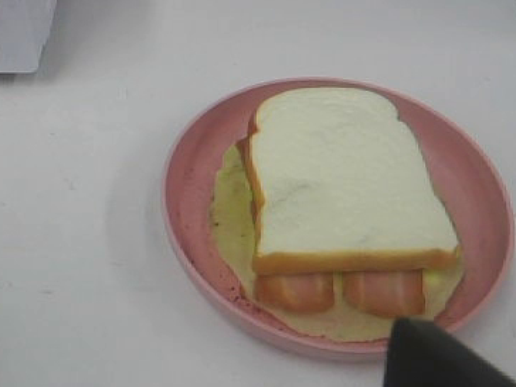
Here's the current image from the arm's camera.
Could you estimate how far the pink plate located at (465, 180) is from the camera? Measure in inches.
Around 17.9 inches.
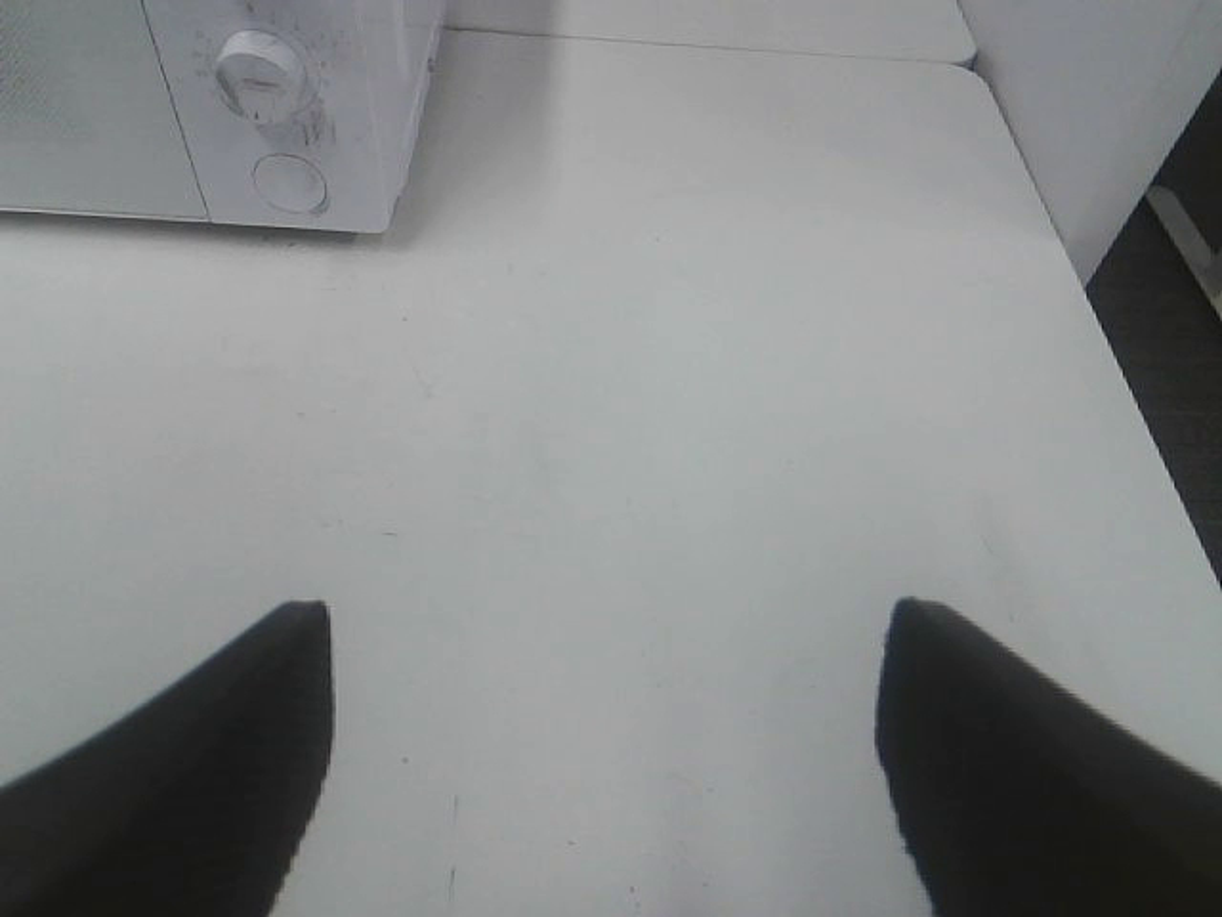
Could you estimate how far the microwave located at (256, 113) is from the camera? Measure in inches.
Around 17.1 inches.
